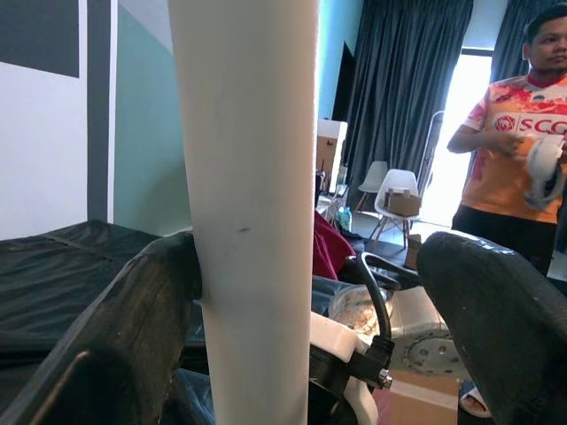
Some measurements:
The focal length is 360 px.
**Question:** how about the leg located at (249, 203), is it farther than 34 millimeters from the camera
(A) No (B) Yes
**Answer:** B

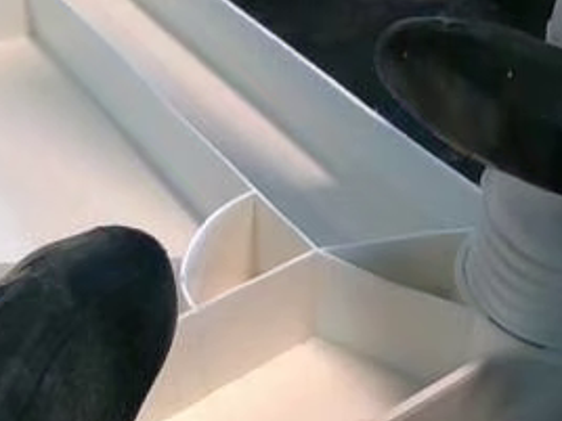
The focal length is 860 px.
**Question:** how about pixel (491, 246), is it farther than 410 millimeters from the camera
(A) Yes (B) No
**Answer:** B

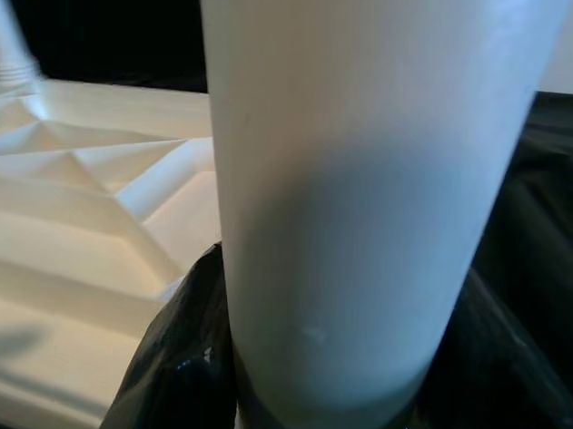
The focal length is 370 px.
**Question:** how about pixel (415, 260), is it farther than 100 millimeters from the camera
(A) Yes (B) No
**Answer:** B

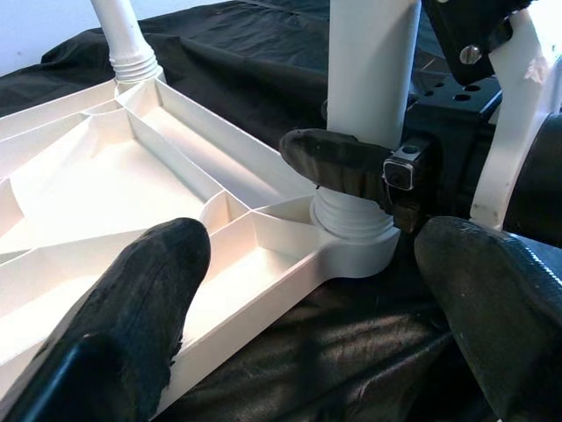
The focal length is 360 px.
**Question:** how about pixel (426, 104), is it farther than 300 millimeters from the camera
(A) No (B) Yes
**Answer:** A

